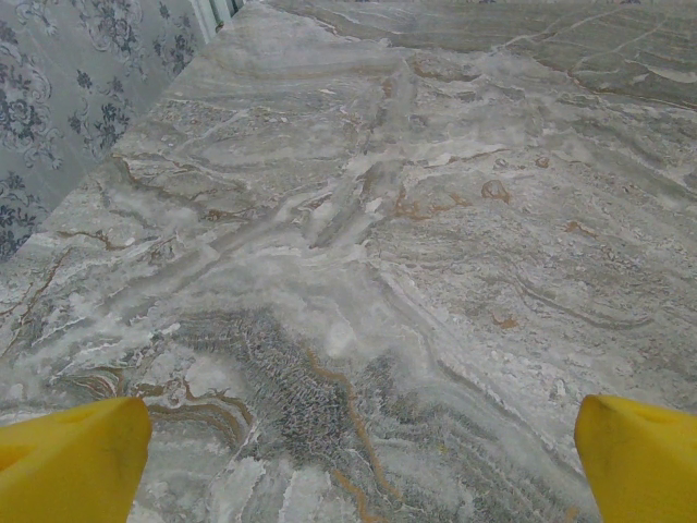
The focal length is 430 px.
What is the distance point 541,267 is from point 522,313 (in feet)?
0.084

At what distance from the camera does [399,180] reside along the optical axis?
8.86 inches

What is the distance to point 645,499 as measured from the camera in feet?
0.239

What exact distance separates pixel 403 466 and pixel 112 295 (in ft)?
0.488

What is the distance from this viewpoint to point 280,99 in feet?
0.936

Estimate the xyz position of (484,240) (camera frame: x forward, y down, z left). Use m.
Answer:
(0.195, -0.010, -0.059)

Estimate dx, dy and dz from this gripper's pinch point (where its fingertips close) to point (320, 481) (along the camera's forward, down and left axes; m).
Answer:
(0.047, 0.037, 0.012)

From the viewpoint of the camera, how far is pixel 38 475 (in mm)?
64

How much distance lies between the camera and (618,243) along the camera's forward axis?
186 mm

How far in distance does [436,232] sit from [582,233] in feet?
0.214

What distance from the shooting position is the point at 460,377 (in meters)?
0.156

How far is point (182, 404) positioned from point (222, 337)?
0.030m

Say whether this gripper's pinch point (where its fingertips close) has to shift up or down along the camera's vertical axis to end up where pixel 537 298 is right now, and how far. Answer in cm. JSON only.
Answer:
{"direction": "up", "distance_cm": 2.0}

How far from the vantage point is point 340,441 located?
0.146 meters

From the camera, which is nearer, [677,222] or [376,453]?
[376,453]

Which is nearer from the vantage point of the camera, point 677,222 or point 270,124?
point 677,222

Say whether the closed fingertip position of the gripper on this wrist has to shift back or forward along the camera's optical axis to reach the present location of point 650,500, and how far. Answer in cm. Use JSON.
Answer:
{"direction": "back", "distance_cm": 2.2}

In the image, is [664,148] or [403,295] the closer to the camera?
[403,295]

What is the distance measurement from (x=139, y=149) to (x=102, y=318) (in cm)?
12.5

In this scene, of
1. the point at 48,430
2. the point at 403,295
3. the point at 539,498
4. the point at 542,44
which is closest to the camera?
the point at 48,430

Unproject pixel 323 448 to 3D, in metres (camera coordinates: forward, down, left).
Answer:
(0.146, 0.064, 0.010)

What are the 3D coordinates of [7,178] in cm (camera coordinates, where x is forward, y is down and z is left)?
(26.8, -5.3, 22.0)

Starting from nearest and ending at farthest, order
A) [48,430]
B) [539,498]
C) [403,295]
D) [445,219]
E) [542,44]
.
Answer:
[48,430] → [539,498] → [403,295] → [445,219] → [542,44]

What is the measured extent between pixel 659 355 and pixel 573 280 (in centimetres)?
4.0

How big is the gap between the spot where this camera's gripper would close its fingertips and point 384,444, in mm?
59

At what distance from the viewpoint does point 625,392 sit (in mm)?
147

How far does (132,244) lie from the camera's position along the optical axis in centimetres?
21.5
